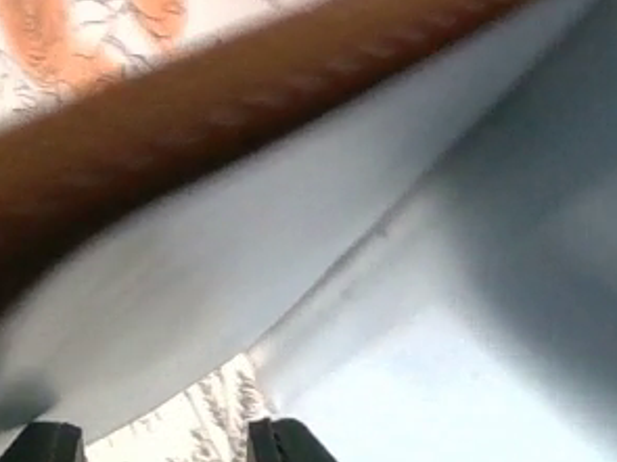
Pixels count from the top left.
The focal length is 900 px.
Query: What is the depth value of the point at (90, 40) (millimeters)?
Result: 183 millimetres
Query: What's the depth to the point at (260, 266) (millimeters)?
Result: 110 millimetres
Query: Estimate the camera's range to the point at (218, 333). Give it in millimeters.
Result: 130 millimetres
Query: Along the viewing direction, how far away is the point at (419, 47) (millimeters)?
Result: 79 millimetres
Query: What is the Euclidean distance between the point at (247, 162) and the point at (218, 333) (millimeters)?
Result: 58 millimetres
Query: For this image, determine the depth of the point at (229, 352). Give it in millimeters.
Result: 150 millimetres
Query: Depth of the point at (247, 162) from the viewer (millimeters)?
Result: 77 millimetres
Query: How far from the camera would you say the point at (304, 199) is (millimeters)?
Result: 96 millimetres
